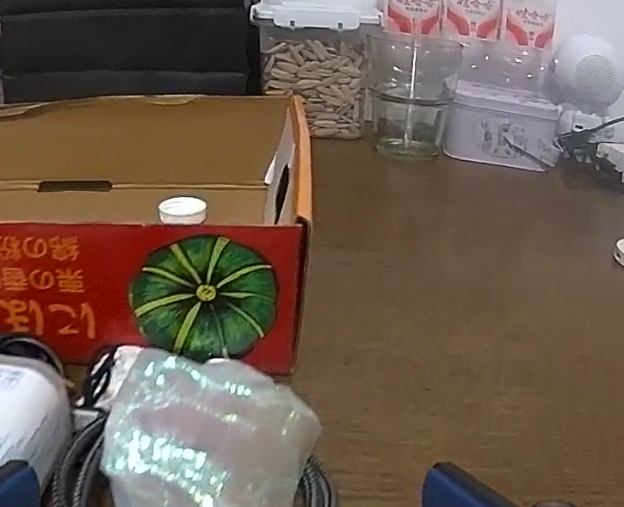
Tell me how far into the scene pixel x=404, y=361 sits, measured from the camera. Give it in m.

0.291

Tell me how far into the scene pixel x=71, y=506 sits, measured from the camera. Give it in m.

0.178

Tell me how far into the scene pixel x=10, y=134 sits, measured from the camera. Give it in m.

0.444

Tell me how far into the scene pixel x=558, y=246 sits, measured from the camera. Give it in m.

0.424

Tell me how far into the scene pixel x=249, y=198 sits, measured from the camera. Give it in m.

0.456

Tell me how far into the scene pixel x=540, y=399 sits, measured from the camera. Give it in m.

0.270

